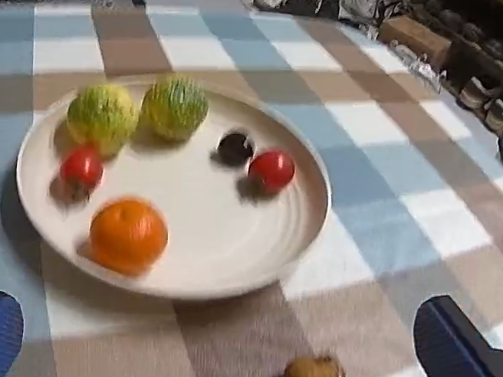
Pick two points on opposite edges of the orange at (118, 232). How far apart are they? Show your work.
Physical size ≈ 5.1 cm
Opposite edges: (91, 223), (165, 248)
Apparent size = √((165 − 91)² + (248 − 223)²) = 78 px
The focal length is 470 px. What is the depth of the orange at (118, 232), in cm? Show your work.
Distance = focal length × physical size / apparent size = 470 × 5.1 / 78 = 30.7 cm
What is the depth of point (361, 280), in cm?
34.9
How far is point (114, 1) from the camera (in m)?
2.016
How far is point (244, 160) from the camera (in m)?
0.417
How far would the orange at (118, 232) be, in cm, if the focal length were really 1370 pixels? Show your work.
Distance = focal length × physical size / apparent size = 1370 × 5.1 / 78 = 89.6 cm
